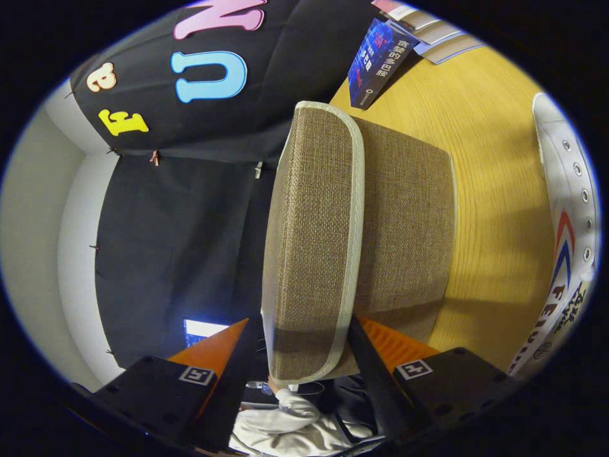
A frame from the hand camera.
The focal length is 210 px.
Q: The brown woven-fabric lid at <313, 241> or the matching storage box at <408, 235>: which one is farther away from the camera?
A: The more distant is the matching storage box.
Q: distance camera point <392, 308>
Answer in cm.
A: The depth is 15.4 centimetres.
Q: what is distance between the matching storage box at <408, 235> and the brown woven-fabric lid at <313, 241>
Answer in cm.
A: Somewhere around 8.8 centimetres.
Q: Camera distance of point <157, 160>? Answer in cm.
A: 103.8 centimetres or so.
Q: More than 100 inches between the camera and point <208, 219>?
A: No
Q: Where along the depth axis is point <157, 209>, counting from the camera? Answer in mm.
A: It's roughly 1005 millimetres from the lens.
